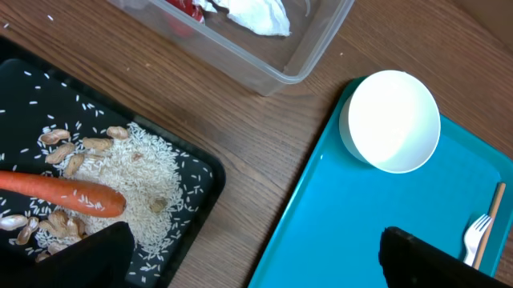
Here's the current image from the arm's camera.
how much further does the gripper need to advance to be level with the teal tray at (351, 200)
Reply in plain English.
That'd be 19.7 centimetres.
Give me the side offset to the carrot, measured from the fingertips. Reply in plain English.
That's 18.7 centimetres left.
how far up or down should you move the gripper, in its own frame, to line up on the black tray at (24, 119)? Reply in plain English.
It's 2.1 centimetres down in the gripper's frame.
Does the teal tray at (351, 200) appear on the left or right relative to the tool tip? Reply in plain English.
Right, as far as I can tell.
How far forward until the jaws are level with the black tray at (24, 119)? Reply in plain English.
17.9 centimetres along the approach axis.
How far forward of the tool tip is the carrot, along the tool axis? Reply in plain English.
About 13.4 centimetres along the axis.
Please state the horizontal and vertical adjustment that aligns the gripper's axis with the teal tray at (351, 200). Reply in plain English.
Go 12.1 centimetres right and 13.8 centimetres down.
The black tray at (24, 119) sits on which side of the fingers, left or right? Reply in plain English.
Going by the photo, left.
